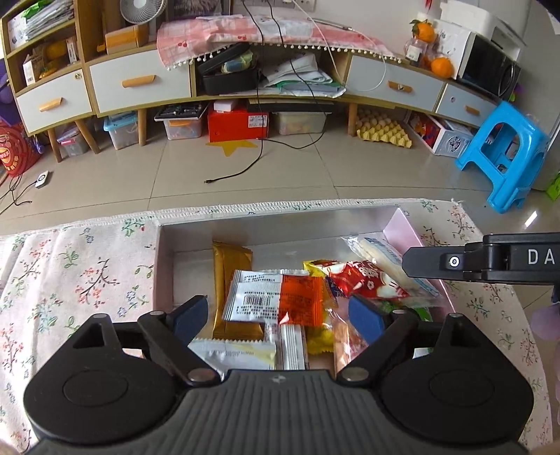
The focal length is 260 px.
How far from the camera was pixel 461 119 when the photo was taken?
943 mm

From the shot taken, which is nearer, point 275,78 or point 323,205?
point 323,205

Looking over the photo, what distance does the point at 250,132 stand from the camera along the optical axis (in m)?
0.921

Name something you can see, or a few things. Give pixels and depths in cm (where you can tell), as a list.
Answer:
- cream floral-print cloth (70, 273): 21.4 cm
- barcode (256, 300): 19.1 cm
- loose black cable (246, 169)
- red-and-white printed snack bag (364, 280): 18.2 cm
- yellow egg tray (383, 131): 105.4 cm
- long gold foil wafer packet (229, 266): 22.0 cm

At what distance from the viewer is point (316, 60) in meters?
0.809

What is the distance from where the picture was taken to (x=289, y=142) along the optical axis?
0.960m

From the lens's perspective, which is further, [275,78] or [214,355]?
[275,78]

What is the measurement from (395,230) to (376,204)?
3.9 cm

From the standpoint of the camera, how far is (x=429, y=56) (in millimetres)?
759

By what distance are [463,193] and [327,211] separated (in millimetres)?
1040

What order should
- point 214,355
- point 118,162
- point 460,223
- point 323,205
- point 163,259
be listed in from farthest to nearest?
1. point 118,162
2. point 460,223
3. point 323,205
4. point 163,259
5. point 214,355

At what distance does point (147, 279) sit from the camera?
227 mm

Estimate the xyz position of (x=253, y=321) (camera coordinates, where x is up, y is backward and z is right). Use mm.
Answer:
(-61, -184, -18)

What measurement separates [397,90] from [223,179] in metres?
0.759

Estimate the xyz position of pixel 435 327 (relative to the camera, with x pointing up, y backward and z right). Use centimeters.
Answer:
(-3.3, -8.0, 5.9)

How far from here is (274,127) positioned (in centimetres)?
100.1

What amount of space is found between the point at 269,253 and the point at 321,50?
0.839 m

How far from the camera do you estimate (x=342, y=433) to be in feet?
0.135
